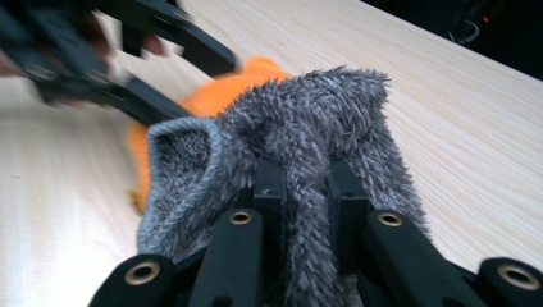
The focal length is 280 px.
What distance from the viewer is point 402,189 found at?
3.85 inches

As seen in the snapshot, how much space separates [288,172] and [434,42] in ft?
1.551

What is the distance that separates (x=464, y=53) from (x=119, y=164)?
487 millimetres

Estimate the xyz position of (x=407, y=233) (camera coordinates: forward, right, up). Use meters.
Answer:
(0.063, 0.031, -0.018)

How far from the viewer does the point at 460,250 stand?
7.59 inches

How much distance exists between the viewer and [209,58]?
0.581ft

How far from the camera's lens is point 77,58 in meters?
0.128

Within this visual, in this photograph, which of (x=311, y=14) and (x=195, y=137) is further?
(x=311, y=14)

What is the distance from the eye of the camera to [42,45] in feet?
0.444

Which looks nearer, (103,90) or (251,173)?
(251,173)

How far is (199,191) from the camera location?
88 mm

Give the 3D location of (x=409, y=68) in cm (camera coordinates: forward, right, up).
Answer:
(37.1, 18.5, 11.4)

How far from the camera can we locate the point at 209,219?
0.295 ft

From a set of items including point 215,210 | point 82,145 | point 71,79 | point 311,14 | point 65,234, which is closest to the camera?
point 215,210

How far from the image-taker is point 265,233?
72mm

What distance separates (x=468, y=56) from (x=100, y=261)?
1.675 ft

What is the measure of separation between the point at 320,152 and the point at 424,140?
0.229 meters

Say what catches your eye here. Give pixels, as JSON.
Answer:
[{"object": "orange toy", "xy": [219, 94]}]
